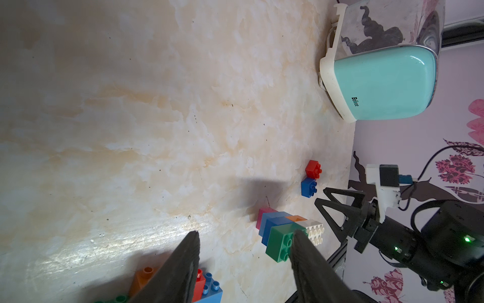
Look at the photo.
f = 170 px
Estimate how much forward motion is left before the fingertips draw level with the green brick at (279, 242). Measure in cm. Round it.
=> 7 cm forward.
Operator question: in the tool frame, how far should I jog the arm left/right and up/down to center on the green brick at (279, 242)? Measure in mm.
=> It's 43 mm to the right and 97 mm down in the gripper's frame.
